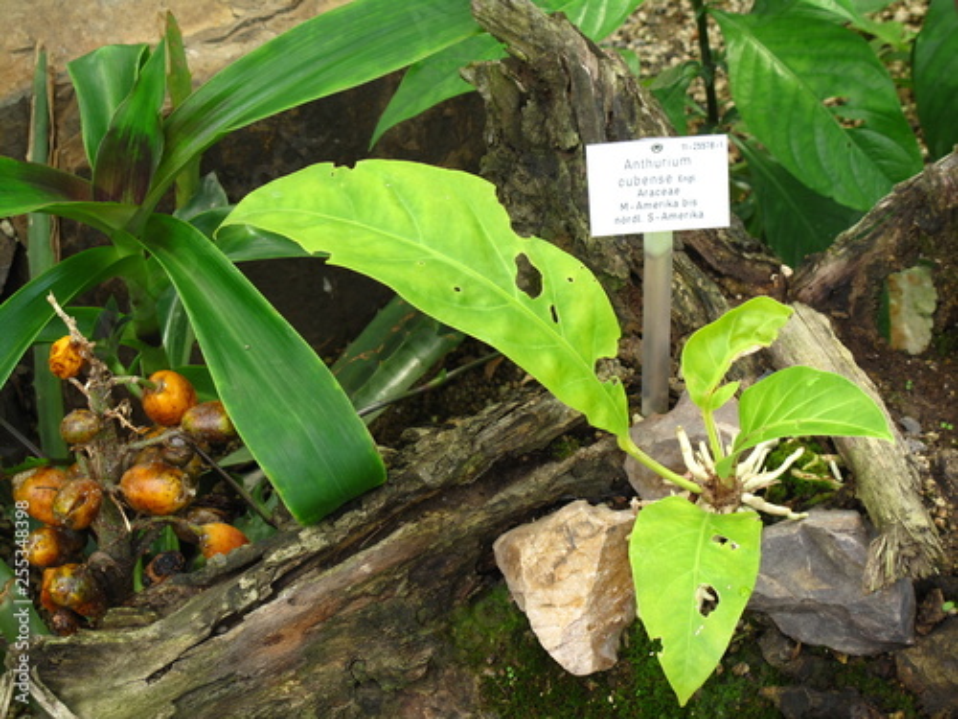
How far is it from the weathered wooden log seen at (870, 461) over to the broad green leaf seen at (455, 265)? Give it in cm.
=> Around 29.3 centimeters.
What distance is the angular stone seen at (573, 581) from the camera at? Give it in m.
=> Around 0.955 meters.
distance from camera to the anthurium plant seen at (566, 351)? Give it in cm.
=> Close to 93.0 centimeters.
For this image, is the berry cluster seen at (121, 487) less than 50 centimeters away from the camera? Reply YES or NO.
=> NO
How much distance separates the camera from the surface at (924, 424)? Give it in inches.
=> 40.1 inches from the camera.
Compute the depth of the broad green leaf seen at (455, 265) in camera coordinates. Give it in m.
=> Roughly 0.932 meters from the viewpoint.
